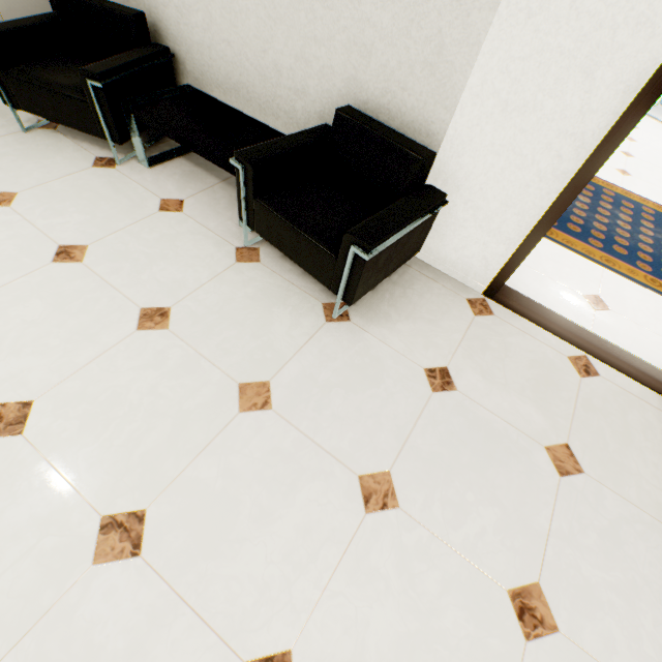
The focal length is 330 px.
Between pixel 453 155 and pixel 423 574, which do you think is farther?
pixel 453 155

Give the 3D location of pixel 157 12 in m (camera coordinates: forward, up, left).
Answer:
(2.56, 2.46, 1.34)

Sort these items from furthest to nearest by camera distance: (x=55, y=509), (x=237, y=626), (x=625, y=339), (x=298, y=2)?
(x=625, y=339), (x=298, y=2), (x=55, y=509), (x=237, y=626)

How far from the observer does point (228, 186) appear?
107 inches

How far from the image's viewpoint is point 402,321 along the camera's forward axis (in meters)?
2.16

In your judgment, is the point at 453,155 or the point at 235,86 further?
the point at 235,86

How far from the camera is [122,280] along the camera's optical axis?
1.99 metres

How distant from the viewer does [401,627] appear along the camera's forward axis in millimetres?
1258

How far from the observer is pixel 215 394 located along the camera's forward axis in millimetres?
1670

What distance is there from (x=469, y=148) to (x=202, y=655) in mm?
2624

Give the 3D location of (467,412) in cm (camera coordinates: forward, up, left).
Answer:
(185, -45, -76)

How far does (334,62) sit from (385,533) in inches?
103

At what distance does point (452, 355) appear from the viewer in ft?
6.78

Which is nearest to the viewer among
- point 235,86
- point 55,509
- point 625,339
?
point 55,509

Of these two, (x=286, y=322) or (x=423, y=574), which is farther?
(x=286, y=322)

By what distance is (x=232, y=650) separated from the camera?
1147 millimetres

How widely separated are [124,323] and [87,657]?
1376mm

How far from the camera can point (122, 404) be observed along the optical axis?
1.57 meters

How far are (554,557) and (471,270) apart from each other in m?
1.71

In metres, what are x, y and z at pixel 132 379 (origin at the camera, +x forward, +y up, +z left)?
(1.65, -0.24, 0.99)

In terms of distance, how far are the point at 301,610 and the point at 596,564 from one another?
134 centimetres

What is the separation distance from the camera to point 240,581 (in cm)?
126

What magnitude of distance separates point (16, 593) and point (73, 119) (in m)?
2.93
